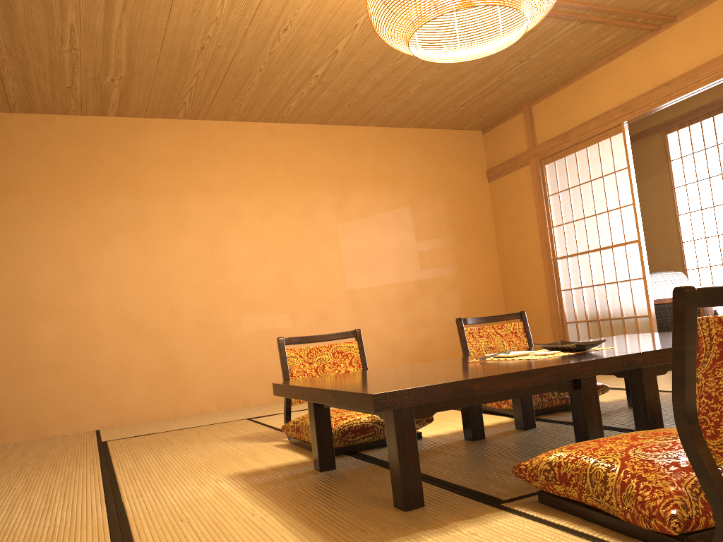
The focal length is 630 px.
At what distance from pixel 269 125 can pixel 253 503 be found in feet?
13.8

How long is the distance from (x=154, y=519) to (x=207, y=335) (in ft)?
10.8

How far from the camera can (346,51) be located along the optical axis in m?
4.42

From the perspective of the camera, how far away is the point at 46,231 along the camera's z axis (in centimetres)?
484

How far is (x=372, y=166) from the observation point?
6.05 meters

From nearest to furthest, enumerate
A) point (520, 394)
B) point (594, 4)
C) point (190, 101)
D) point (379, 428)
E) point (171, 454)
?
point (520, 394), point (379, 428), point (171, 454), point (594, 4), point (190, 101)

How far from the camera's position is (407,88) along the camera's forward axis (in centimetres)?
523

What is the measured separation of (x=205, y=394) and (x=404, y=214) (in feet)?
8.29

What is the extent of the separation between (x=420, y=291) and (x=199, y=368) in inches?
87.2

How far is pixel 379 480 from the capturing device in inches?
86.5

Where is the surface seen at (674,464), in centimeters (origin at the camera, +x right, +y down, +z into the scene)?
(71, 41, 142)

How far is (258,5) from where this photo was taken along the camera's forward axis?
3.68m

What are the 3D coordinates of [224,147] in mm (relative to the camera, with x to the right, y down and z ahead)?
(-1202, -1188, 5479)

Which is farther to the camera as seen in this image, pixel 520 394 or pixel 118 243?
pixel 118 243

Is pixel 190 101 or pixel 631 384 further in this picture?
pixel 190 101

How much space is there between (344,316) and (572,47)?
2.91 meters

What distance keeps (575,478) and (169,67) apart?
12.8 ft

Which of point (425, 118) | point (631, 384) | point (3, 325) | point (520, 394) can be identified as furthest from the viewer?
point (425, 118)

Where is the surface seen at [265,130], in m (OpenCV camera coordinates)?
(-0.87, -1.38, 5.65)

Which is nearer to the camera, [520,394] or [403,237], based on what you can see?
[520,394]

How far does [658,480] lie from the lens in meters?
1.37

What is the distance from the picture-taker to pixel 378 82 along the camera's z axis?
16.5ft

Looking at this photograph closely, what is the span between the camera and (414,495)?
181 centimetres
